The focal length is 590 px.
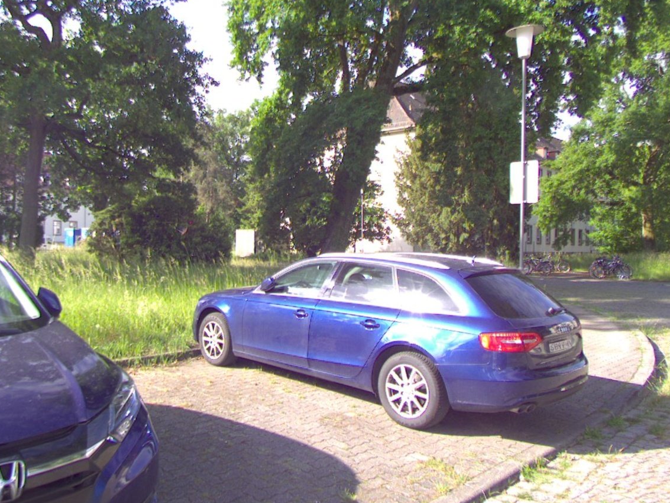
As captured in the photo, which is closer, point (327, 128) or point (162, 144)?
point (327, 128)

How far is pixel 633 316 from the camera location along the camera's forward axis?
49.1 ft

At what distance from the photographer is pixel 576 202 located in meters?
51.0

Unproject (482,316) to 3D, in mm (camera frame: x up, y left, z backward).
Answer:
(-513, -1174, -5058)

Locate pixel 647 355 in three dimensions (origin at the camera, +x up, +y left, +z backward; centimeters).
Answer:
(-136, -418, -880)

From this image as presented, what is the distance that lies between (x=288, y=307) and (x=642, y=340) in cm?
662

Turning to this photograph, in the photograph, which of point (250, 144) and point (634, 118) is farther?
point (634, 118)

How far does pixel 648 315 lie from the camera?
15000mm

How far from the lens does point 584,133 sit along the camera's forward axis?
50.9 meters

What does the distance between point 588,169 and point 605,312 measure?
40762mm

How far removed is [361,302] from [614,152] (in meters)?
49.1

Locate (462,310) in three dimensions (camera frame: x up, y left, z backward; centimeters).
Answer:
(-47, -104, -517)

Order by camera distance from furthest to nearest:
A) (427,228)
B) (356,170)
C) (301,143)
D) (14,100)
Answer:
(427,228) > (301,143) > (356,170) > (14,100)

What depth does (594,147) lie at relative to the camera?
55.3 m

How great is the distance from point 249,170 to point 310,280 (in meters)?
22.9

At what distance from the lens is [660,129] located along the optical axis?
46929 mm

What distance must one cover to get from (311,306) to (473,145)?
15904 mm

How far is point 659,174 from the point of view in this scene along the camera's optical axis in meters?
49.5

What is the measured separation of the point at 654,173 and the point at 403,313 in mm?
50723

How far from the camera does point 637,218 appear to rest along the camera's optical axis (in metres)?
59.7

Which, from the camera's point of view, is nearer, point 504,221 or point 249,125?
point 249,125

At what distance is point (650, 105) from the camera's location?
48.8m

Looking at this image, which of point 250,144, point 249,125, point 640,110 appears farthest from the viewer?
point 640,110
